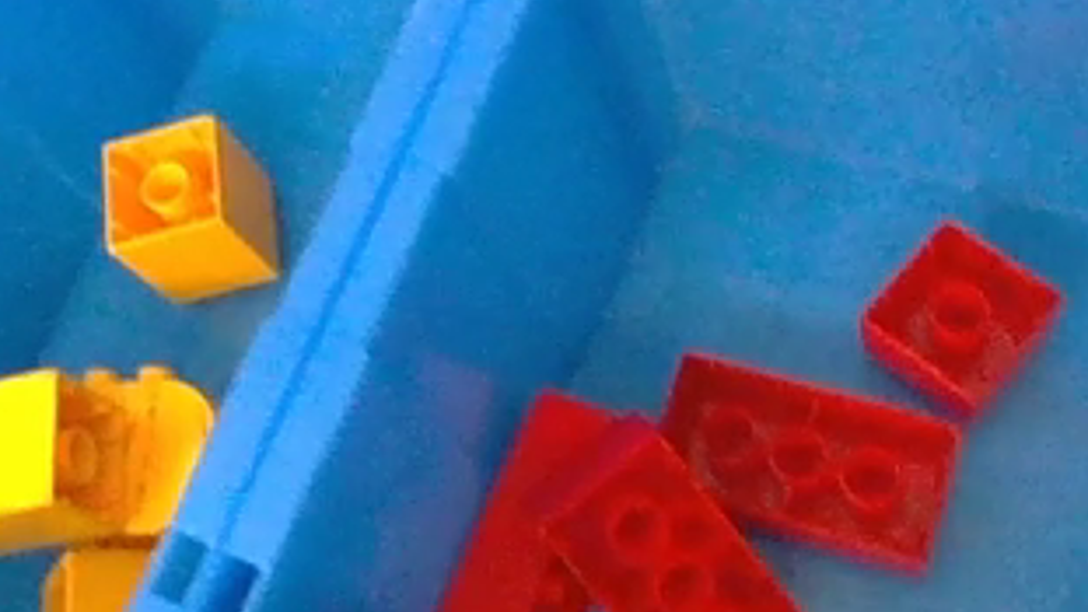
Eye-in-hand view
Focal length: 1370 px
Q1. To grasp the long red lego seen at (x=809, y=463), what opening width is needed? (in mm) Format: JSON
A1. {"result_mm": 34}

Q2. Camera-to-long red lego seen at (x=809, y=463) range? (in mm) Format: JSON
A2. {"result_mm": 304}

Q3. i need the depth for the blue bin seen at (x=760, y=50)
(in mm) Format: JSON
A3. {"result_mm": 314}

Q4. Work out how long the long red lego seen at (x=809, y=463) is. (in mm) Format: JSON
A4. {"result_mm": 63}

